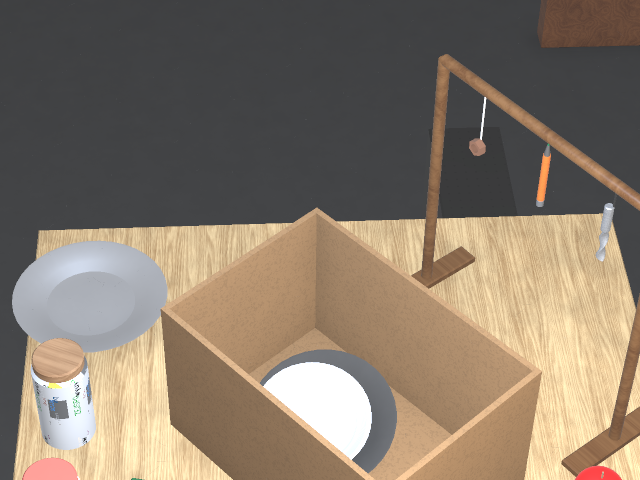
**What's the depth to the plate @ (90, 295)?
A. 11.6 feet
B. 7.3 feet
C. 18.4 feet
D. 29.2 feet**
B.

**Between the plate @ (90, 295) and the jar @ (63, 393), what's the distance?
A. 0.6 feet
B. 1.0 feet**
B.

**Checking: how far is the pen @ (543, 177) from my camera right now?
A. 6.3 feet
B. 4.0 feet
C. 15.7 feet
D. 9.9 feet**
A.

